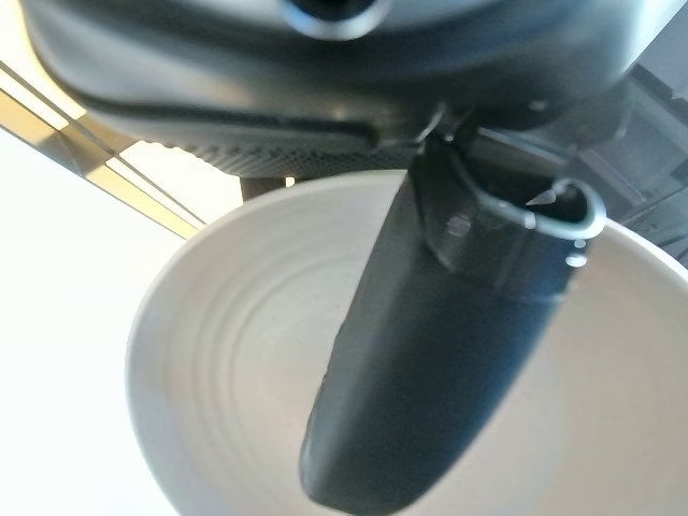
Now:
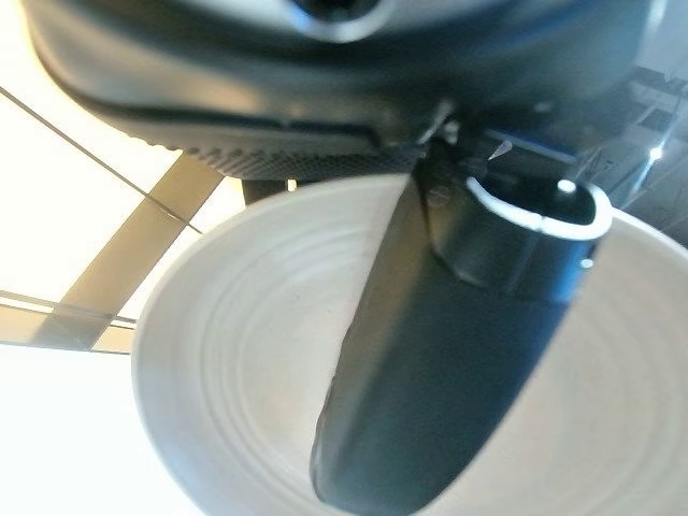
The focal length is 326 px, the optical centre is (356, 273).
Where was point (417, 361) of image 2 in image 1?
moved
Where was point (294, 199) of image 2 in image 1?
moved
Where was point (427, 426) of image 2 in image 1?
moved
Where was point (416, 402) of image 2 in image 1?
moved
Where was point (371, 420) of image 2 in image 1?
moved
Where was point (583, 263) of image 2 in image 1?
on the gripper
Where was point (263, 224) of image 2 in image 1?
moved
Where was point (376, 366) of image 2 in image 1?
moved
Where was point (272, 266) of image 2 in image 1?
moved
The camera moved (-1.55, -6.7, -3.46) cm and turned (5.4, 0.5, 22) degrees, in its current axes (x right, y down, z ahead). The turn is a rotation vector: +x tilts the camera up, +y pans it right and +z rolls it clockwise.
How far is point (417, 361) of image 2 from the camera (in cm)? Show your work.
In image 1: it moved, so can't triangulate
Depth by eye ≈ 6.5 cm
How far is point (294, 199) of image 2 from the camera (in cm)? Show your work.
In image 1: it moved, so can't triangulate
Depth by eye ≈ 9.1 cm
